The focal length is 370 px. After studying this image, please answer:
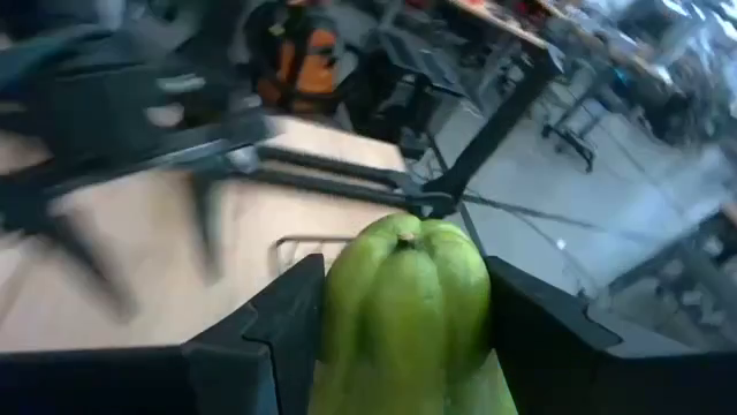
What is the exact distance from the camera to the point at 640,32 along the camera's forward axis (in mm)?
3533

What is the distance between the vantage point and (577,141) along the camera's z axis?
3942mm

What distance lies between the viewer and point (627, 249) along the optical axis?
3.087 metres

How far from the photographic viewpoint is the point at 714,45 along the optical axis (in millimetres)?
3437

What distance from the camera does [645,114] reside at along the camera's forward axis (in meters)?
3.961

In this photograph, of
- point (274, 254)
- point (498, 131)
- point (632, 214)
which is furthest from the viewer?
point (632, 214)

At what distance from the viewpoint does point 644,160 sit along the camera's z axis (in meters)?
4.153

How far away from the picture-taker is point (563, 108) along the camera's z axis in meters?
3.939

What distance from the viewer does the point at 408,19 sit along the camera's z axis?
3.080 meters

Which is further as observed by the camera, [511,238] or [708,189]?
[708,189]

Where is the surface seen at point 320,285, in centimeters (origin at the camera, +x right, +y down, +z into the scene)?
(-1.3, 1.9, 9.4)

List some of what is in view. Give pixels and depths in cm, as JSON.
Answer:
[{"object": "blurred green pepper", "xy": [405, 302], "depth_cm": 8.1}]

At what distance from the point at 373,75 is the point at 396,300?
2.133 m

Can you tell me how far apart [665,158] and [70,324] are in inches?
204.00

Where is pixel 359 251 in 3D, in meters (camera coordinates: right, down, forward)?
(-0.003, 0.010, 0.090)

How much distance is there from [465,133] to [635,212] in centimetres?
211.0

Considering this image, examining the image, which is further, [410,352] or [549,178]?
[549,178]

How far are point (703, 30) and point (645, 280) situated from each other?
100.80 inches
